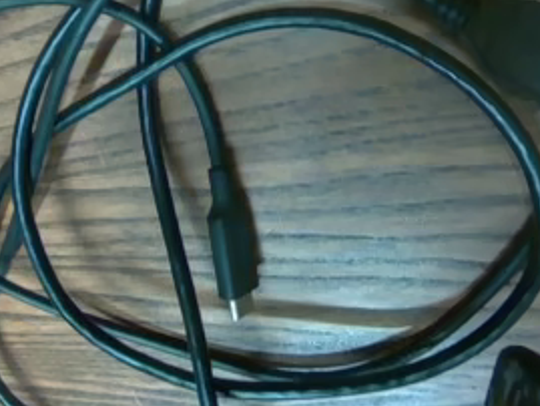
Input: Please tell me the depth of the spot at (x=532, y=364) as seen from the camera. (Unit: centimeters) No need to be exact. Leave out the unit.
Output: 10
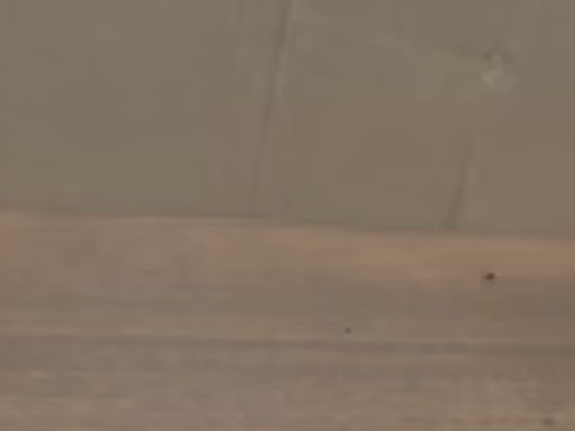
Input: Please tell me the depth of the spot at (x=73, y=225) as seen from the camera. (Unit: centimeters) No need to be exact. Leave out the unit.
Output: 59
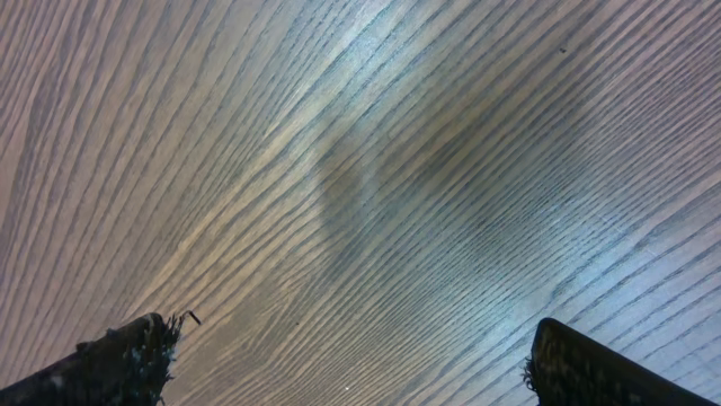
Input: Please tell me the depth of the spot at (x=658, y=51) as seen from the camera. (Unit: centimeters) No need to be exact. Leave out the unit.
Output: 15
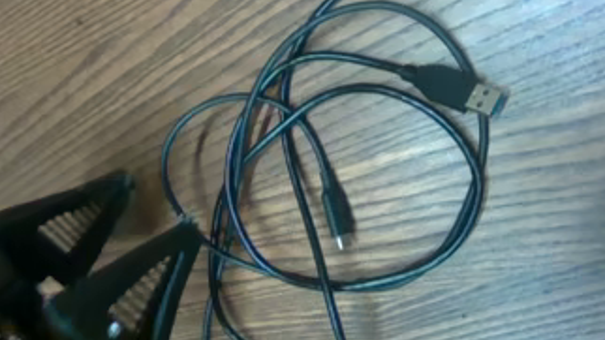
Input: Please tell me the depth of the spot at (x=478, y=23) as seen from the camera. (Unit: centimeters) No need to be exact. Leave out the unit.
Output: 28
